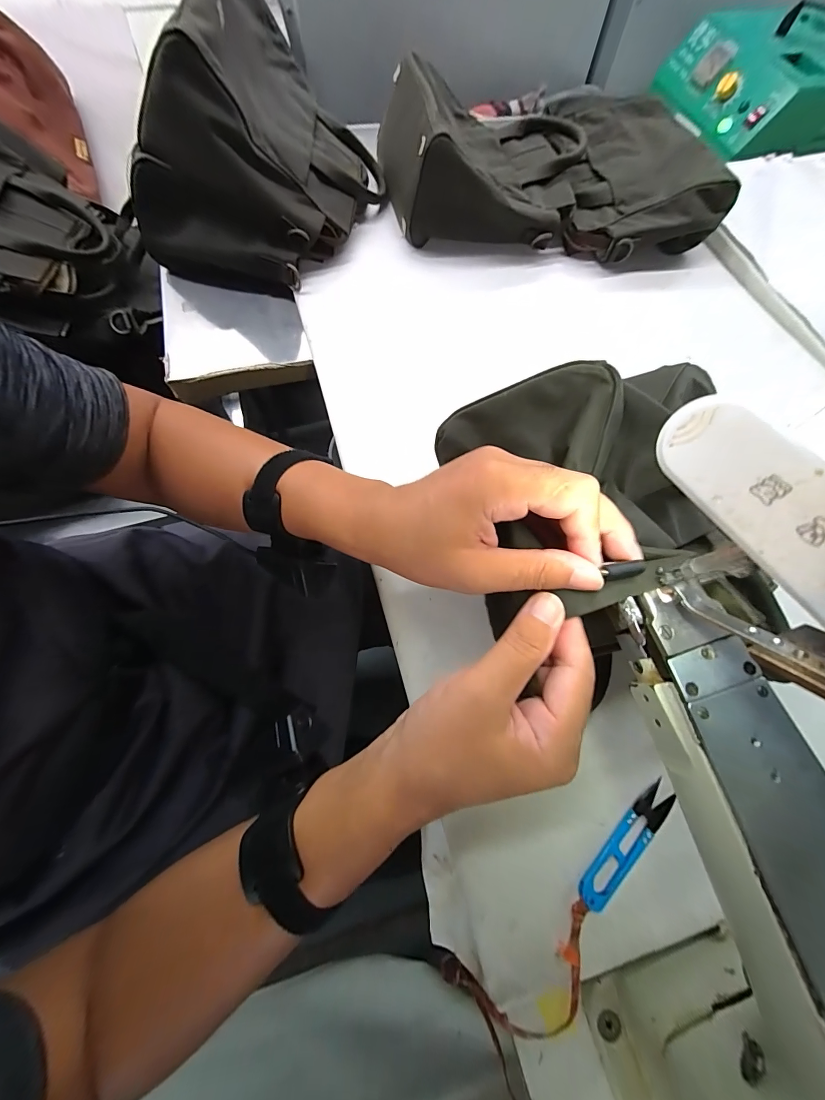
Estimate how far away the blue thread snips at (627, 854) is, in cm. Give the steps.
Opposite edges: (660, 780), (579, 898)
True size ~ 10.3 cm
Size in the image = sqrt((660 - 579)**2 + (898 - 780)**2) = 143 px
Focal length ~ 370 px
Distance from the camera = focal length * true size / size in the image = 370 * 10.3 / 143 = 26.7 cm
